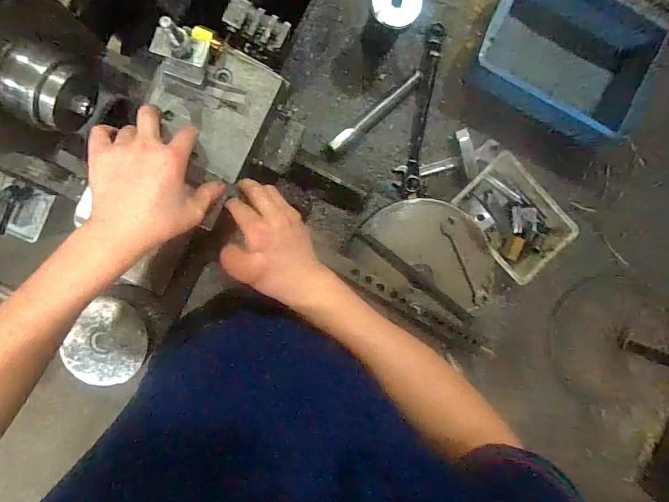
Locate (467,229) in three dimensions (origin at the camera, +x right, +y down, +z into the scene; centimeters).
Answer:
(16.4, -2.7, 48.3)

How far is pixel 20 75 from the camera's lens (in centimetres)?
31.6

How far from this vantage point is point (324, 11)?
22.47 inches

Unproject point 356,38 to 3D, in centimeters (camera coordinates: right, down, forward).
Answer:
(3.3, -32.9, 58.5)

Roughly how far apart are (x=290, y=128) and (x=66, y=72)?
224mm

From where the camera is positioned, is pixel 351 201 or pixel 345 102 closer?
pixel 351 201

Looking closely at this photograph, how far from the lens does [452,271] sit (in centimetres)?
48.4

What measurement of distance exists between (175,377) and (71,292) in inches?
4.86

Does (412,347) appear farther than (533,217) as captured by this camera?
No

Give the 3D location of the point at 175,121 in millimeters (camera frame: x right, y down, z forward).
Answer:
(-163, -133, 381)

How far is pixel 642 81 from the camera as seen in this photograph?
564 mm

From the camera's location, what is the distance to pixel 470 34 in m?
0.600

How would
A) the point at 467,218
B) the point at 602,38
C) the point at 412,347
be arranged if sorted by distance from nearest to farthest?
the point at 412,347 < the point at 467,218 < the point at 602,38

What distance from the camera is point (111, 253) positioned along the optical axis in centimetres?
28.9

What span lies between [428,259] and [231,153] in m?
0.265

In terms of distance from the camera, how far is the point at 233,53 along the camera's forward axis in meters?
0.381

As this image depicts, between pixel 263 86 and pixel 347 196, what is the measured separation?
17.5 cm

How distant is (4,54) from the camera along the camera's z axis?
0.303 meters

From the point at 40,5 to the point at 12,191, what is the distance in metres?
0.389

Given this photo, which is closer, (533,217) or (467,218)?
(467,218)

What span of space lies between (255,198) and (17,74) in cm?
22.9

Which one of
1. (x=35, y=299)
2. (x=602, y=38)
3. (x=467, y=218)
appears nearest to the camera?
(x=35, y=299)

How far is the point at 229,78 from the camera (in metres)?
0.384
